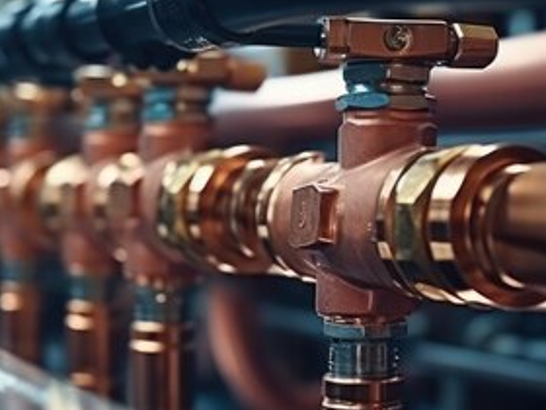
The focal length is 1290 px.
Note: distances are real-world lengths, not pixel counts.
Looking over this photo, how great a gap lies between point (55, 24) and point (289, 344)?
0.66 m

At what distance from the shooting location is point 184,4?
17.0 inches

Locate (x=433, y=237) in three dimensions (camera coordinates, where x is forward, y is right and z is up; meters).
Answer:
(0.35, 0.04, -0.01)

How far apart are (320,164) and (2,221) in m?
0.41

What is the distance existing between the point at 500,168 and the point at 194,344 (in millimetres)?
302

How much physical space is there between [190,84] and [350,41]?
0.19 metres

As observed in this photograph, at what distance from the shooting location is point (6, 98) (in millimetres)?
857

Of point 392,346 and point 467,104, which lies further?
point 467,104

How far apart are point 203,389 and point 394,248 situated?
0.75 meters

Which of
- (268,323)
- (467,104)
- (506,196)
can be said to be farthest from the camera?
(268,323)

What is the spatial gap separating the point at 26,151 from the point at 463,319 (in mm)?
410

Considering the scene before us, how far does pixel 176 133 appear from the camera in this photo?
1.93 ft

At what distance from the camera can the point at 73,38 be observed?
0.56 metres

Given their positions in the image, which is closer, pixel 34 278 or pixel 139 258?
pixel 139 258

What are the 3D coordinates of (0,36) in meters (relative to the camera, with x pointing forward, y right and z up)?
(0.66, -0.14, 0.09)

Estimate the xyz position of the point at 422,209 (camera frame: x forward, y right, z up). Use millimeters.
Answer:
(355, 41, -1)

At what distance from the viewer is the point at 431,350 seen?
97cm

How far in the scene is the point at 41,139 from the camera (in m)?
0.83

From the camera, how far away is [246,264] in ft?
1.64

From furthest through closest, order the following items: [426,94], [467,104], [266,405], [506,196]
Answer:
[266,405] → [467,104] → [426,94] → [506,196]

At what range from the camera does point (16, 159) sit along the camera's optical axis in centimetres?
83

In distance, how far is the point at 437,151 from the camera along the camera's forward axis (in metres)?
0.37

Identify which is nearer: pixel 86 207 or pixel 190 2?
pixel 190 2
